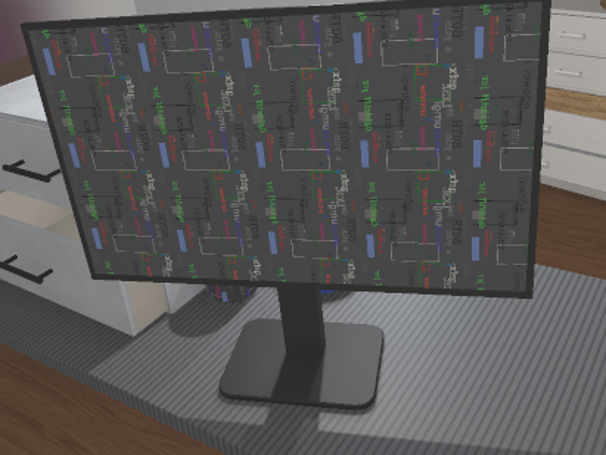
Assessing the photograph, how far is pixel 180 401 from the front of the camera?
95.7 cm

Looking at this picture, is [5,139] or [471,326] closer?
[471,326]

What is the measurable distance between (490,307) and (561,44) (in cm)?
192.8

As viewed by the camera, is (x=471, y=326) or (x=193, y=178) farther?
(x=471, y=326)

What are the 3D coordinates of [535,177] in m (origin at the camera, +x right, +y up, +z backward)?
(0.266, 0.058, -0.778)

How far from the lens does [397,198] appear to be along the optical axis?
2.712ft

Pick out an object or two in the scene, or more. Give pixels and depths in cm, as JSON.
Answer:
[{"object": "monitor", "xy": [305, 162], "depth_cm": 82.7}]

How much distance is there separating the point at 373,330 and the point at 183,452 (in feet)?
3.465

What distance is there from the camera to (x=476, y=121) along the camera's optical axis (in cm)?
75.7

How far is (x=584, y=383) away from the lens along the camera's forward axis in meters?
0.916

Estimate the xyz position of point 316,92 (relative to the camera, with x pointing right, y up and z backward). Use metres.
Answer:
(0.015, 0.157, -0.777)

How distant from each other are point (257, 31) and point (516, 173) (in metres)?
0.337

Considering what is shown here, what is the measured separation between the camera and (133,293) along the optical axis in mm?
1061

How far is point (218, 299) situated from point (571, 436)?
0.566 meters

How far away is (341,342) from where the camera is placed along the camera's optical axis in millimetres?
1017

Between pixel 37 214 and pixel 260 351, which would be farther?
pixel 37 214

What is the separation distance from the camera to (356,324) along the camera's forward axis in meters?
1.049

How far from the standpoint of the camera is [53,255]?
1.106 meters
